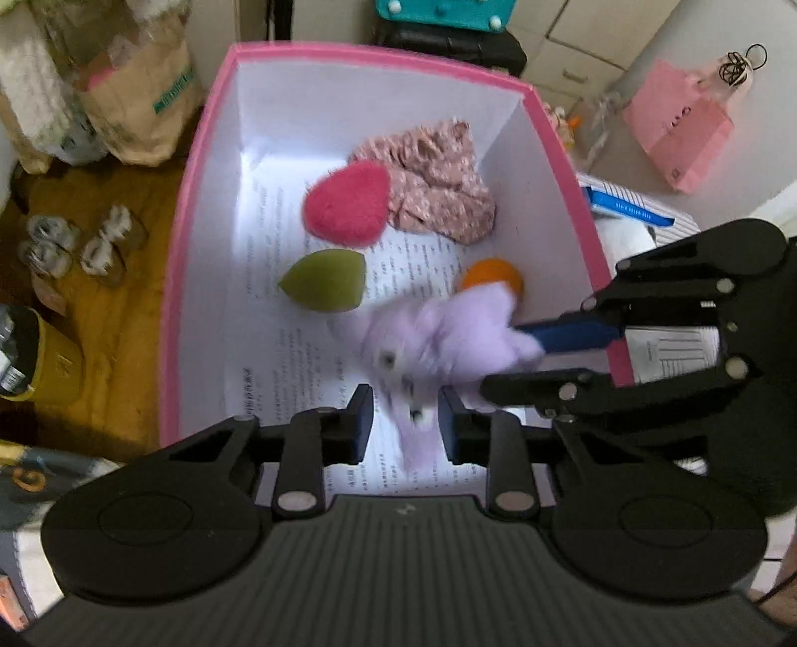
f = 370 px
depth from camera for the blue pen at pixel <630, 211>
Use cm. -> 26.6 centimeters
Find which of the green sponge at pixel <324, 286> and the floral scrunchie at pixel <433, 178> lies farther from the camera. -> the floral scrunchie
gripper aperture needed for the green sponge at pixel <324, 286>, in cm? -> 3.8 centimeters
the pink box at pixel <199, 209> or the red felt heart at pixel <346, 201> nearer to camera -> the pink box
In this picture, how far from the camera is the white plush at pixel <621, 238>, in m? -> 0.262 meters
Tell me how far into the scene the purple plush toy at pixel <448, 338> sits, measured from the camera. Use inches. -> 6.9 inches
